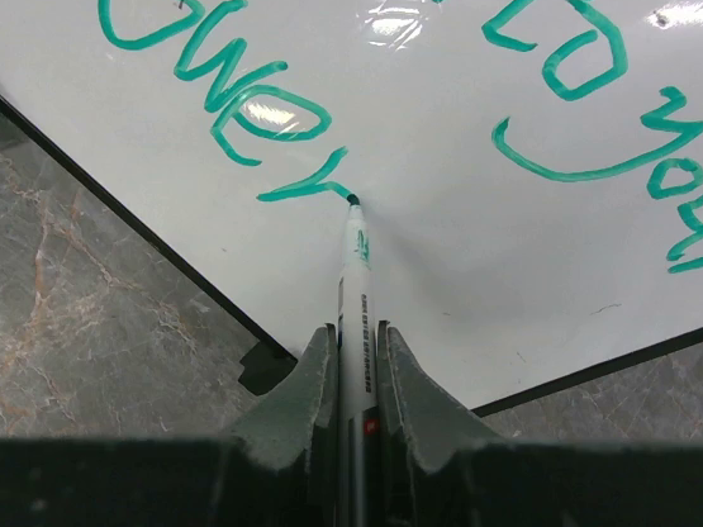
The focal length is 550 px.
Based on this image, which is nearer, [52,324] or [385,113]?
[385,113]

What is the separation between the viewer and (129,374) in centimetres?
24.7

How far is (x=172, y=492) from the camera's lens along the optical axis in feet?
0.112

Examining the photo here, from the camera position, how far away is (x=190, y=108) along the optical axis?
178mm

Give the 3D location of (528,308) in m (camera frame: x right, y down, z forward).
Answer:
(0.063, 0.016, 0.193)

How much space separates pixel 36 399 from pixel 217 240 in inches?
4.41

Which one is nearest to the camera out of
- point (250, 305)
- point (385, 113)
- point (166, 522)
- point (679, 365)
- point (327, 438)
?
point (166, 522)

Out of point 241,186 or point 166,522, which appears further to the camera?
point 241,186

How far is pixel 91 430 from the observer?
0.807ft

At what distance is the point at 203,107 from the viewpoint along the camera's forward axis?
0.580 feet

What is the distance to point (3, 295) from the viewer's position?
227 mm

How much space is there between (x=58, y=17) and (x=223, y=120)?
0.057 m

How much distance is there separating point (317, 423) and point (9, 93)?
176 mm

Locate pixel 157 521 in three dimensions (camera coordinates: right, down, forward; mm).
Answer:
(-12, 15, 33)

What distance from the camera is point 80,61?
7.00 inches

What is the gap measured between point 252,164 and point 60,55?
69 millimetres

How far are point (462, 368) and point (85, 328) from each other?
0.162 metres

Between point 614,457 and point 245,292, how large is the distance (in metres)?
0.198

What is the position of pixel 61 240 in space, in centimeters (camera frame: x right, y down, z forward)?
(-12.0, -1.0, 23.0)

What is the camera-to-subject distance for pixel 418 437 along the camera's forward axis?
7.5 cm

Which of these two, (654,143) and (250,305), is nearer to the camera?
(654,143)

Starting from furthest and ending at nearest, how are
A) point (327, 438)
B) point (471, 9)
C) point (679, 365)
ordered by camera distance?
1. point (679, 365)
2. point (471, 9)
3. point (327, 438)

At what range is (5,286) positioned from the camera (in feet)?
0.743
